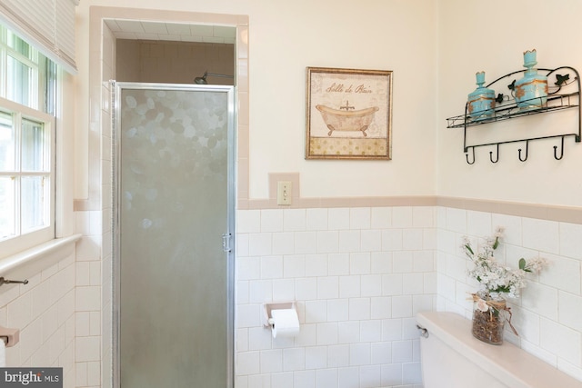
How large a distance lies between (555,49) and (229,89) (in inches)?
53.9

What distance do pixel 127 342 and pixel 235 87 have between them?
56.5 inches

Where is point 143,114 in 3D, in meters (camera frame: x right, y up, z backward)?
(-0.76, 0.41, -1.61)

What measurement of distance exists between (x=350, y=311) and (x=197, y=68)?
2183 mm

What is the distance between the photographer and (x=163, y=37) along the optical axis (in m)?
1.67

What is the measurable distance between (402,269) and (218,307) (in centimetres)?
101

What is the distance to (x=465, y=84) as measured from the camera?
4.99ft

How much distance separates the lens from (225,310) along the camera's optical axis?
1.68 m

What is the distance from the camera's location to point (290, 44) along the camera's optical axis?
159cm

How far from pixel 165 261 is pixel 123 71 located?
1.24 metres

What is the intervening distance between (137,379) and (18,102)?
1402mm

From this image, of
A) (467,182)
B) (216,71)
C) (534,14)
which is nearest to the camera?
(534,14)

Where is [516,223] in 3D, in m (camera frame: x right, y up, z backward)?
(0.91, -0.12, -1.25)

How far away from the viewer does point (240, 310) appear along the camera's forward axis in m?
1.59

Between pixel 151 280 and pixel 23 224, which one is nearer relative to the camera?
pixel 23 224

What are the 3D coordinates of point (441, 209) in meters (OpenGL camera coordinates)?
(0.81, -0.08, -1.69)

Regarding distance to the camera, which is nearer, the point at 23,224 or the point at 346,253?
the point at 23,224

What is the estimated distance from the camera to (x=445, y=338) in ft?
4.54

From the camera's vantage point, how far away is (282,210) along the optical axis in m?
1.60

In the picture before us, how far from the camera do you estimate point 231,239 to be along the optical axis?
65.6 inches

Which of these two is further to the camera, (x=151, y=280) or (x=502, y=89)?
(x=151, y=280)

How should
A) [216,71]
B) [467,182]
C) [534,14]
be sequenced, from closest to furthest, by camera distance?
1. [534,14]
2. [467,182]
3. [216,71]

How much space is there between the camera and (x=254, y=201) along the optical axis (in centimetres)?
158
